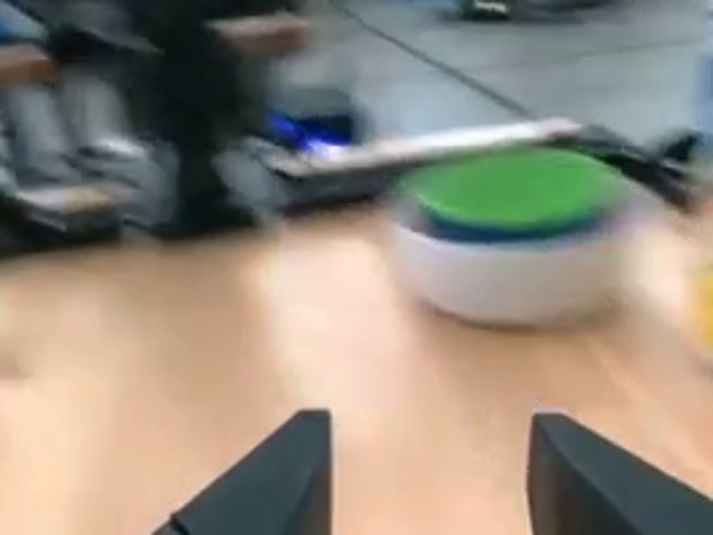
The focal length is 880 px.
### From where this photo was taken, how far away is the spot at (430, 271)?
0.55m

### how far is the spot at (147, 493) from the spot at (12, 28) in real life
1.93m

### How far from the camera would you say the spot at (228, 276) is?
0.66m

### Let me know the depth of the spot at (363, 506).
0.39m

